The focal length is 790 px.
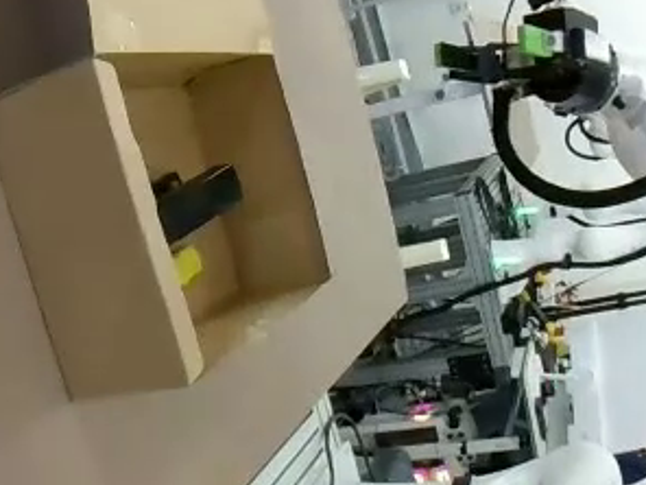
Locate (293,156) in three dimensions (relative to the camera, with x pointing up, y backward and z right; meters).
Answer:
(0.068, -0.615, -0.022)

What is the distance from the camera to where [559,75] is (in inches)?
27.63

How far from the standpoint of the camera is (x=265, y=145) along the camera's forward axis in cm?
62.3

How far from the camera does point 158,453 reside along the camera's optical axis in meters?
0.512

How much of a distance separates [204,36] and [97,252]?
0.170m

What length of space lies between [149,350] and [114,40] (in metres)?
0.167

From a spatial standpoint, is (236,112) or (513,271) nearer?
(236,112)

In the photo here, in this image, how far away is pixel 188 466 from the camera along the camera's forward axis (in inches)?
21.27

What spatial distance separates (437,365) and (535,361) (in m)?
0.345

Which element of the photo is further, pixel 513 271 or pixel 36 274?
pixel 513 271

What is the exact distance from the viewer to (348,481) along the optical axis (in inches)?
40.79

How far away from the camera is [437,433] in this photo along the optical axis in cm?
267.5

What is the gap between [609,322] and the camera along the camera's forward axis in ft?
8.734

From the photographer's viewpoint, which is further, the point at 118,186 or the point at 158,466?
the point at 158,466

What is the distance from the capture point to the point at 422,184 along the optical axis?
3031 millimetres

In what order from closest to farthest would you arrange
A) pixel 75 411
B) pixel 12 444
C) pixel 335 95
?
1. pixel 12 444
2. pixel 75 411
3. pixel 335 95

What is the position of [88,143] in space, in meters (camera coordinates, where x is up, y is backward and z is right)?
(0.053, -0.397, -0.121)

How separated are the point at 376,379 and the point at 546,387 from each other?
0.605 meters

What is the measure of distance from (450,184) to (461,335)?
22.62 inches

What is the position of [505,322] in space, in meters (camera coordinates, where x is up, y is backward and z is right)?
(-0.260, -2.621, 0.619)

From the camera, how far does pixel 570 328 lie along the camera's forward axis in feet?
8.945

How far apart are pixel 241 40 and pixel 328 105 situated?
1.359ft

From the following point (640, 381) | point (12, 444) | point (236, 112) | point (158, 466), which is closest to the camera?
point (12, 444)
